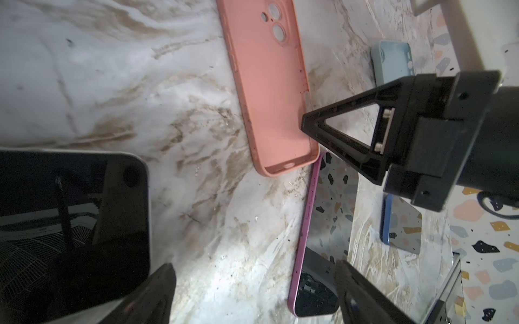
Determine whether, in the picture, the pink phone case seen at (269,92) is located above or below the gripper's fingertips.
Above
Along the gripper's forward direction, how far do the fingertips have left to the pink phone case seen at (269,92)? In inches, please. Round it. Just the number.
4
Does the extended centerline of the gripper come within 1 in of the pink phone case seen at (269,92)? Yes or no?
No
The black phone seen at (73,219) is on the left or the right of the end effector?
left
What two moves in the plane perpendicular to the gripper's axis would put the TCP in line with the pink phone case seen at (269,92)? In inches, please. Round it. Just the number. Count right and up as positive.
(1, 3)
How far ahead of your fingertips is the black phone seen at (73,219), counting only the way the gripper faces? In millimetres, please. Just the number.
6
